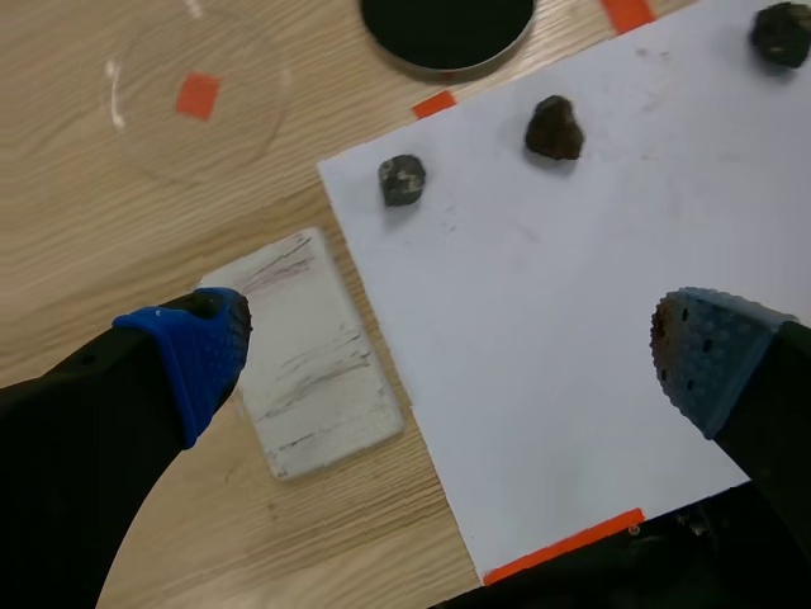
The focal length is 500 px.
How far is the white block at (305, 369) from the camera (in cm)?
22.4
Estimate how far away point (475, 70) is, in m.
0.238
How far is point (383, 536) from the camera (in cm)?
22.6
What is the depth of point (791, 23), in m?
0.210
